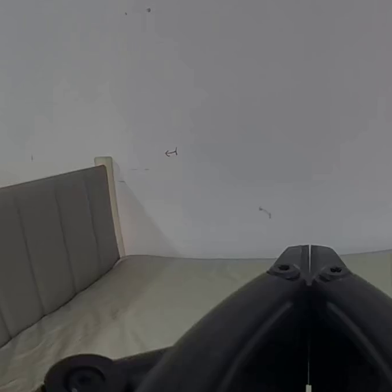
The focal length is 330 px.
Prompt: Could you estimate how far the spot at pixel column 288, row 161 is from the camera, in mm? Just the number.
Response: 1107

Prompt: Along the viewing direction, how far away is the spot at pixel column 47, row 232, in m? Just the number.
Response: 0.946

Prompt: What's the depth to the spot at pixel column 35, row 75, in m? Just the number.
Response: 1.398

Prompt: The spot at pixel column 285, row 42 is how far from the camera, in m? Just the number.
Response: 1.015

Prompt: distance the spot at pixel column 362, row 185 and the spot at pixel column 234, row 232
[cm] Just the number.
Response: 49.8

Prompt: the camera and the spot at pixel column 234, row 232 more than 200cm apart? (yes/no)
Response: No

